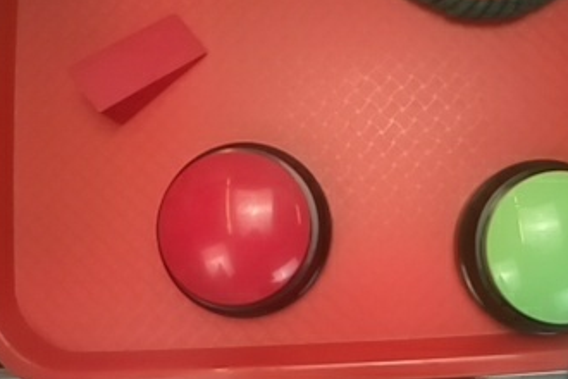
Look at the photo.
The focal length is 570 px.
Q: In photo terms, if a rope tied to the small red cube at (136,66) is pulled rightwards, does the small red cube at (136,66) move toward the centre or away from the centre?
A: toward the centre
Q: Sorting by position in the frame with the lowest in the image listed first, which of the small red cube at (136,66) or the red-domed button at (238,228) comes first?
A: the red-domed button
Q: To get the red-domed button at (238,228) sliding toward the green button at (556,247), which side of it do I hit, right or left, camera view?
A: left
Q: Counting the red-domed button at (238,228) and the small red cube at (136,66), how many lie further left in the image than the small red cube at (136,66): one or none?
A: none
